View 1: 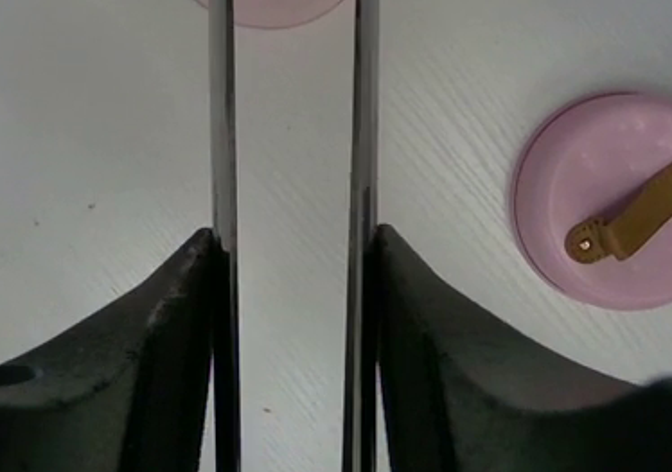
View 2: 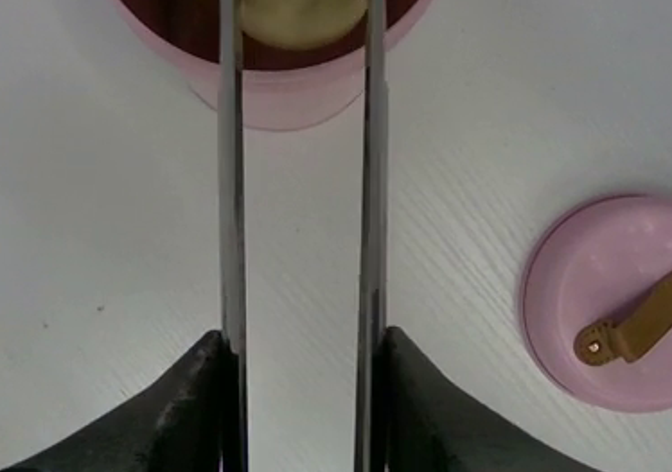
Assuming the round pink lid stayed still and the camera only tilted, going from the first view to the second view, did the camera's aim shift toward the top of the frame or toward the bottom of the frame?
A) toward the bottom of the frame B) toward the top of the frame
B
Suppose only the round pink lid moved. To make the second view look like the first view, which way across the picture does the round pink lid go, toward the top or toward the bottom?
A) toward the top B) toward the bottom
A
